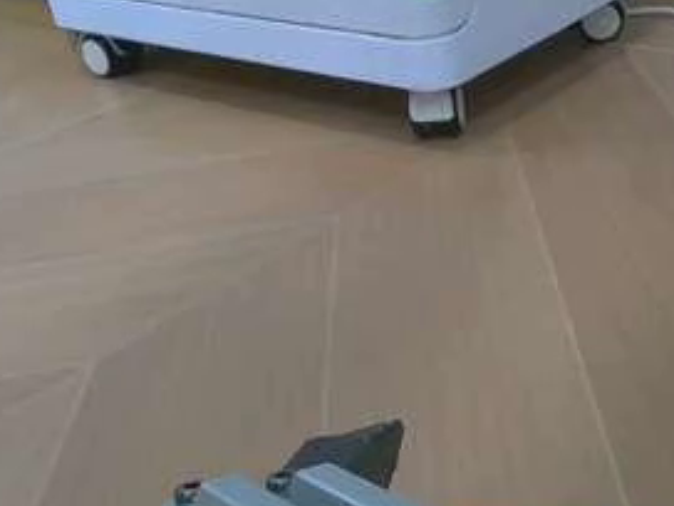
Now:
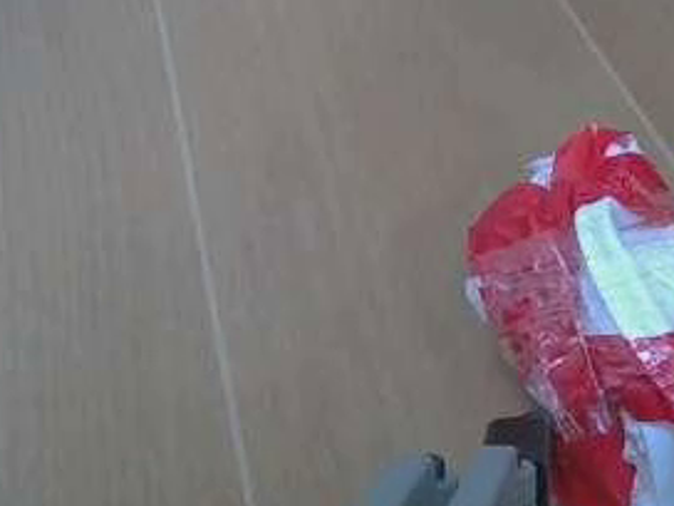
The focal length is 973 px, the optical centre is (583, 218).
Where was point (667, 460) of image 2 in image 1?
out of view
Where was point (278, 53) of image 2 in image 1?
[400, 491]
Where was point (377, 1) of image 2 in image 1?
[481, 456]
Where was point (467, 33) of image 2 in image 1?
[540, 497]
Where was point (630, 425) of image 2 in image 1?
out of view
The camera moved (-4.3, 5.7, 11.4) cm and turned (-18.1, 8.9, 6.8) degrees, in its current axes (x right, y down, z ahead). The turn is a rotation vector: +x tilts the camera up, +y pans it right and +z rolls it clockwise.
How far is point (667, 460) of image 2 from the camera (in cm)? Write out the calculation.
Same point in image 1: out of view, so can't triangulate
Depth: about 18.8 cm
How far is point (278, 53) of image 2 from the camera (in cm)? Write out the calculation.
Same point in image 1: (400, 491)
Lens distortion: small
With the camera's turn undone = (400, 491) rotated by (18.1, -8.9, -6.8) degrees = (264, 210)
Parallax in y = 210 - 53 = 157 px
Pixels from centre = 210 - 218 = -8 px
Depth = (focal length * move down - pixels from centre * move ahead) / parallax = (973 * 5.7 - (-8) * 11.4) / 157 = (5546.1 - (-91.2)) / 157 = 5637.3 / 157 = 35.9 cm
